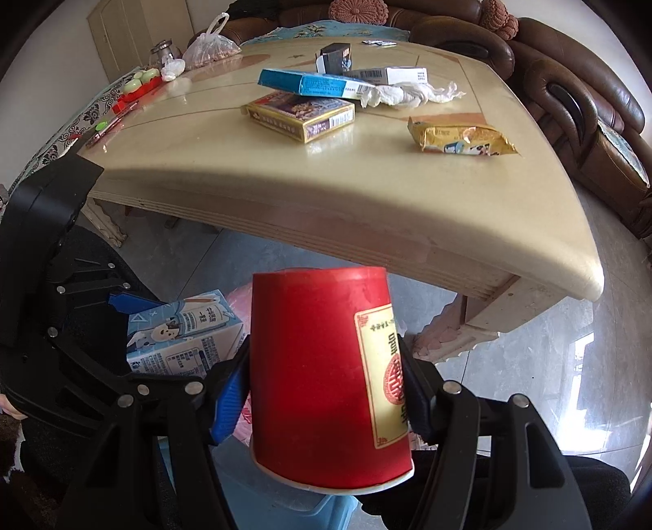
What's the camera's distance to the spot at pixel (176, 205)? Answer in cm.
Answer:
Approximately 23.5 centimetres.
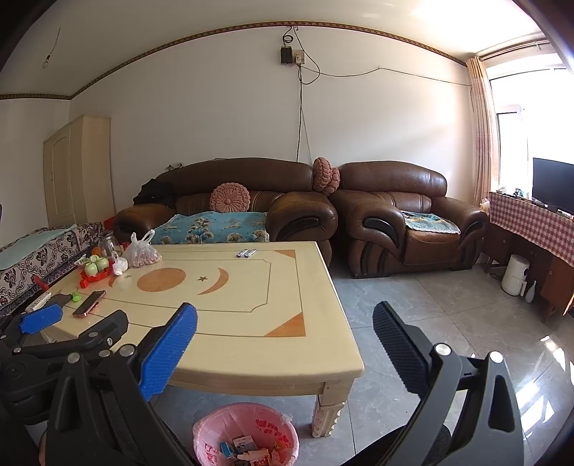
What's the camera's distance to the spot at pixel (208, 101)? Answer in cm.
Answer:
Approximately 196.5 centimetres.
